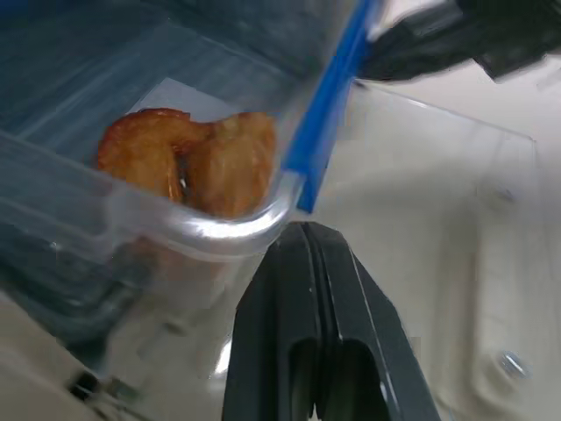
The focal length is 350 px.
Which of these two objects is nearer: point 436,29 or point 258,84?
point 436,29

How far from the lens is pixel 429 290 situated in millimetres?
173

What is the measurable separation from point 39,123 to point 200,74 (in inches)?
3.87

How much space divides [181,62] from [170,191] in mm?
125

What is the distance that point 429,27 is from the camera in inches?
6.38

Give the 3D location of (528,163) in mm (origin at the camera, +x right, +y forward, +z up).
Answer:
(176, 242, 34)

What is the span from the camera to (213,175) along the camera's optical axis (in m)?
0.146

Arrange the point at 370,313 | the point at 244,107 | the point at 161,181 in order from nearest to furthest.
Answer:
the point at 370,313, the point at 161,181, the point at 244,107

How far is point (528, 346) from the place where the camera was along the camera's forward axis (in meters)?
0.156

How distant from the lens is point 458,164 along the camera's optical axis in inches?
9.34

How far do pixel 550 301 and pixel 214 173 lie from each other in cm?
17.9

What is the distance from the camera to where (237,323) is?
6.2cm

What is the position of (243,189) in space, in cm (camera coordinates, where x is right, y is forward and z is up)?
(-1.6, 14.8, 0.9)

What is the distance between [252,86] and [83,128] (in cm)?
10.6

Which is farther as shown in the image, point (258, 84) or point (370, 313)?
point (258, 84)

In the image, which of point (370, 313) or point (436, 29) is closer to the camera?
point (370, 313)

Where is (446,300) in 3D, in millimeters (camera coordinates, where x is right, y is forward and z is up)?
(83, 170, -45)

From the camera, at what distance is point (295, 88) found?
0.237 metres

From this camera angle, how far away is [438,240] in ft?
0.637

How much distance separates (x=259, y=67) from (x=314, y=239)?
0.654ft

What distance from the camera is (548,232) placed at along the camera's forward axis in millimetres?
203

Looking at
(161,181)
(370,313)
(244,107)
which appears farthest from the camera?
(244,107)

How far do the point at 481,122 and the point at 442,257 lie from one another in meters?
0.145
